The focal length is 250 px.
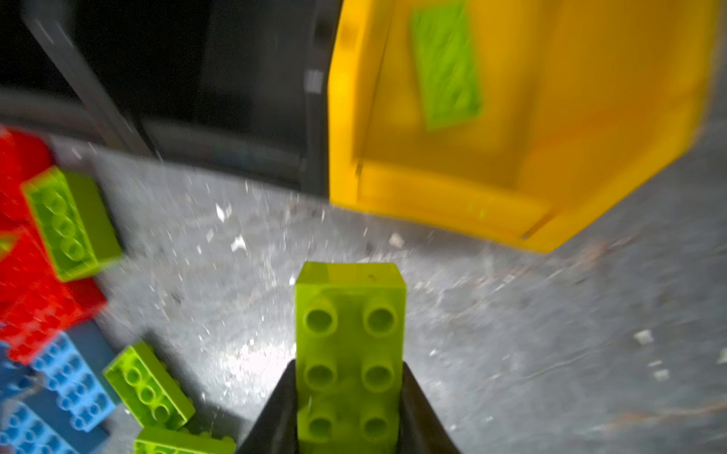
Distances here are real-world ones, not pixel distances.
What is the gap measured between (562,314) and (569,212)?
0.085 metres

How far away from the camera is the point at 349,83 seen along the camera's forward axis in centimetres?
9.3

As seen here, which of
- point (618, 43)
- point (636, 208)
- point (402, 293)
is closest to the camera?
point (402, 293)

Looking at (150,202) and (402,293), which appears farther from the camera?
(150,202)

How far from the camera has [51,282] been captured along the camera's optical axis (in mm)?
177

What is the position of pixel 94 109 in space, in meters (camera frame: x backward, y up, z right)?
(-0.130, 0.057, -0.130)

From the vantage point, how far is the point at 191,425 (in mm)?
193

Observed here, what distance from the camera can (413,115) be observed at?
16.1cm

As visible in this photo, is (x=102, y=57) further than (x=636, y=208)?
No

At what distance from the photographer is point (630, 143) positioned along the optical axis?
0.094m

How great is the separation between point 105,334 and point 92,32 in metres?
0.198

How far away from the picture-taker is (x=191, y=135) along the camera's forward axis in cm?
13.5

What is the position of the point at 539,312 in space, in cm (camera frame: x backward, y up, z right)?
(-16.3, -5.2, 12.3)

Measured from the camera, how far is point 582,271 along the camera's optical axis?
16.0 cm

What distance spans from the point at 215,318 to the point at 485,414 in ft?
0.648

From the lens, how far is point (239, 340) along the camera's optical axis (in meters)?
0.186

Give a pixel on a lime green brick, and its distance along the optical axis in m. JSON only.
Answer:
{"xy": [349, 314], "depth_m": 0.073}

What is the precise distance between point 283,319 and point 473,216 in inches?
5.48
